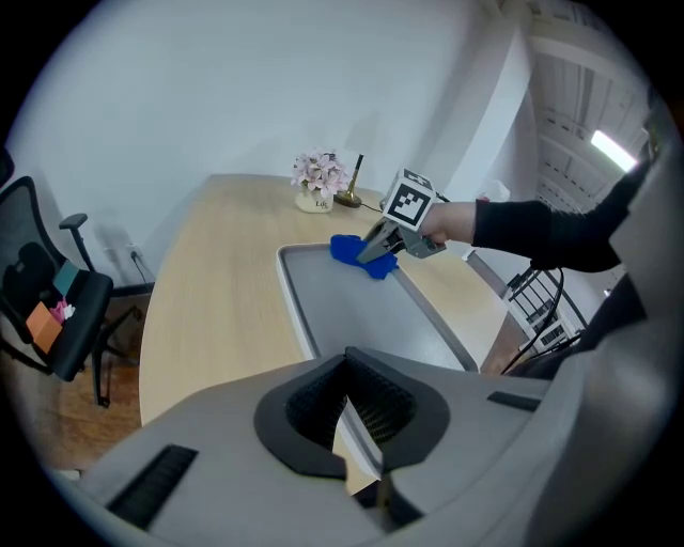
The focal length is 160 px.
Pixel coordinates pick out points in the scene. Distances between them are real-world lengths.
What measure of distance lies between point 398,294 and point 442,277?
0.252 metres

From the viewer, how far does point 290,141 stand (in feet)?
2.004

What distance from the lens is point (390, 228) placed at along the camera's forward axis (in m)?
0.272

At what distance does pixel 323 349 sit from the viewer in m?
0.203

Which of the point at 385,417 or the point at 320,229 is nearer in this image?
the point at 385,417

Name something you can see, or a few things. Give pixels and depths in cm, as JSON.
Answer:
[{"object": "cloth", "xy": [348, 251], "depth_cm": 33.9}, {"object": "tray", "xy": [294, 302], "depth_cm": 22.1}]

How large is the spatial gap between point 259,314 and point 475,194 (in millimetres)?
1733

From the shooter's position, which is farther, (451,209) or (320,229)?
(320,229)

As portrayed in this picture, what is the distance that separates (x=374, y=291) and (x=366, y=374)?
0.790ft

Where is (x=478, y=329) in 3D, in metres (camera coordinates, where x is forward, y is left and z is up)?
(0.344, -0.361, -0.155)

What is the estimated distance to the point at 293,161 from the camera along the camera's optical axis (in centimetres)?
68.6

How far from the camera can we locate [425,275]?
44.9 cm

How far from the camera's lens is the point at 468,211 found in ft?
0.732

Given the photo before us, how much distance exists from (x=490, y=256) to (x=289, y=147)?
178.08 inches

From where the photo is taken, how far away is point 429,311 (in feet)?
1.020

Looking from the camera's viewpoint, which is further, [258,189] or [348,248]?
[258,189]

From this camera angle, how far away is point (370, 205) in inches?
29.28

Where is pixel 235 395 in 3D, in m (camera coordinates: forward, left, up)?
(0.051, 0.046, -0.053)
